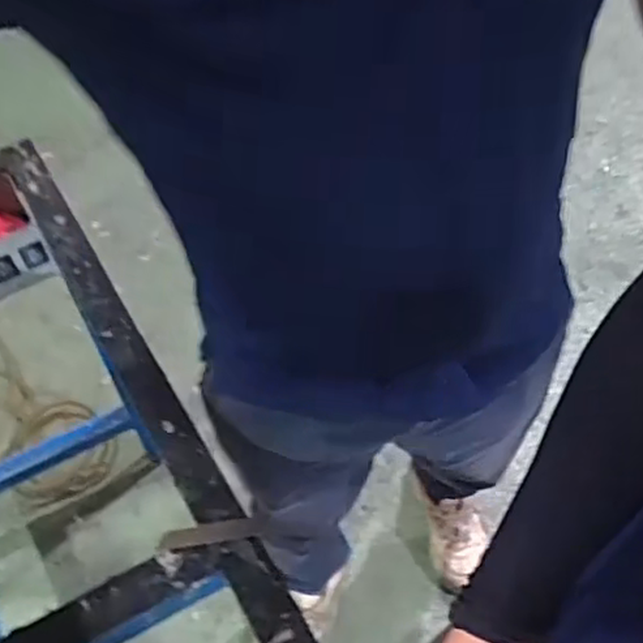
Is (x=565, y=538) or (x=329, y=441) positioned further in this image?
(x=329, y=441)

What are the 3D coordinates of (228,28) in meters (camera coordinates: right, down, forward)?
(-0.053, -0.167, 0.452)

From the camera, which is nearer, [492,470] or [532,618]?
[532,618]

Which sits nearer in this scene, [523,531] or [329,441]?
[523,531]

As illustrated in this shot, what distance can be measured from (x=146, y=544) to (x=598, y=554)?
1.298m

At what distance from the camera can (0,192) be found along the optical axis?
39.90 inches

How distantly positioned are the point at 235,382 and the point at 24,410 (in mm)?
1241

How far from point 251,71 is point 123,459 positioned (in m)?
1.300

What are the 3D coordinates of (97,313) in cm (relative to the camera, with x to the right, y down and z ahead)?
(-24.2, -0.8, 83.3)

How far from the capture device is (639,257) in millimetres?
2072

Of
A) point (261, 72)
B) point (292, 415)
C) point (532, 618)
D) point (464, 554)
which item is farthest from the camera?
point (464, 554)

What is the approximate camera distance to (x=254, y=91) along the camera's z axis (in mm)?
505

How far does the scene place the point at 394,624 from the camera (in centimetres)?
144.0

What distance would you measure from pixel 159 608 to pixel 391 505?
984 millimetres

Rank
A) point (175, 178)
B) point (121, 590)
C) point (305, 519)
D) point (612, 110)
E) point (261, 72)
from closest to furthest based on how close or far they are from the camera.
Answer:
point (261, 72), point (175, 178), point (121, 590), point (305, 519), point (612, 110)

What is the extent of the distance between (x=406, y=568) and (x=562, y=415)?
3.660 feet

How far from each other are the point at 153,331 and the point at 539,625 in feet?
5.677

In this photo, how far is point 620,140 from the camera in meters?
2.379

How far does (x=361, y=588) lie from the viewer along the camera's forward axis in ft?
4.772

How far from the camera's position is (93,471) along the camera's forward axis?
1.651 meters

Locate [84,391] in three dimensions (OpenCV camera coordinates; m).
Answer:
(-0.606, 0.181, 1.963)

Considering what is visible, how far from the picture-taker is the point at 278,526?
938 mm

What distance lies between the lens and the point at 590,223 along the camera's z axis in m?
2.134
